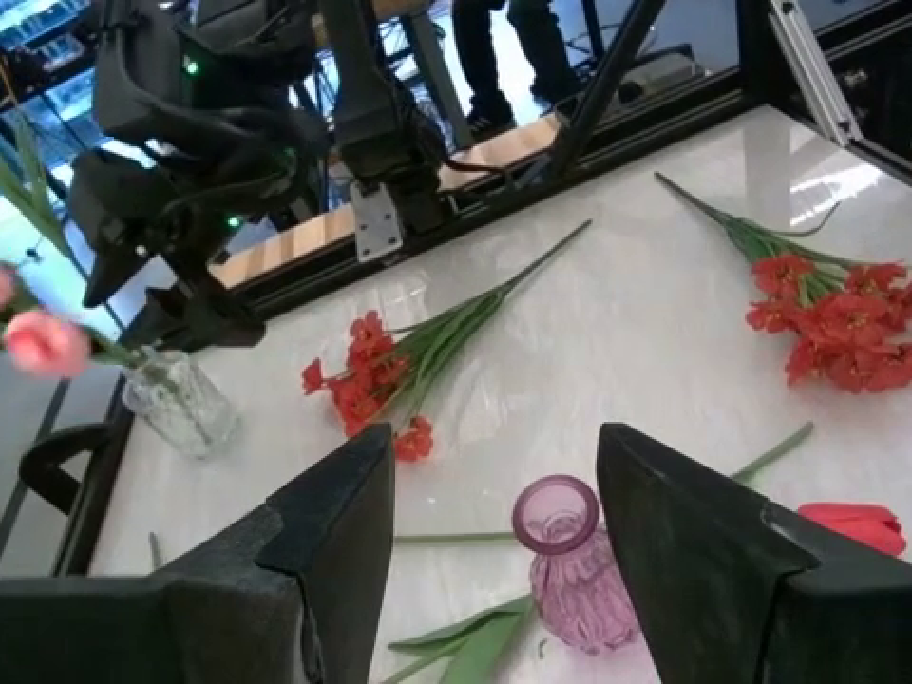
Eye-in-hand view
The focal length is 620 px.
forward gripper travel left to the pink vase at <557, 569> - 5 in
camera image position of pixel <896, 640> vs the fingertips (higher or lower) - Lower
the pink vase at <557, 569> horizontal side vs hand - Right
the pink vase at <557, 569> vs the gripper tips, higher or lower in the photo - Lower
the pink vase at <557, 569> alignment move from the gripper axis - Right: 2 in, then down: 5 in
